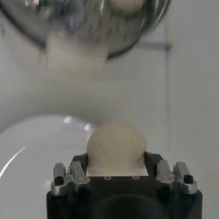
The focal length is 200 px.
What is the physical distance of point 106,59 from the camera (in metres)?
0.285

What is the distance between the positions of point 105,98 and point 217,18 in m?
0.544

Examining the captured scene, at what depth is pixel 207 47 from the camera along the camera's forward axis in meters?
0.670

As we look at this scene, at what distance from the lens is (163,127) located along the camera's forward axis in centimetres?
55.6

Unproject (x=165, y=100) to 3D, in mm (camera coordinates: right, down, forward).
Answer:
(161, -26, 569)

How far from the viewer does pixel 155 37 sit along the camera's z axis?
0.588 m

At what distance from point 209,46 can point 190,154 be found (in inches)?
14.82

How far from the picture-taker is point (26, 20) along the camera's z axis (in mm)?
285

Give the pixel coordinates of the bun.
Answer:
(116,143)

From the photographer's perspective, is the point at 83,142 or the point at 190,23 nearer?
the point at 83,142

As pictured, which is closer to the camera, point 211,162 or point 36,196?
point 36,196

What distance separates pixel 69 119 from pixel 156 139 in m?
0.253

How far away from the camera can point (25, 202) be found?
1.265 feet

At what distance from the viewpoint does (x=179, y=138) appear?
1.863ft

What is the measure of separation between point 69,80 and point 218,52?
0.540m

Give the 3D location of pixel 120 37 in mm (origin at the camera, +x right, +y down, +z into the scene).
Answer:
(19, -131, 358)

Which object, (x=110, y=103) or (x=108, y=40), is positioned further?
(x=110, y=103)

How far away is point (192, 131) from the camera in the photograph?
1.947 ft
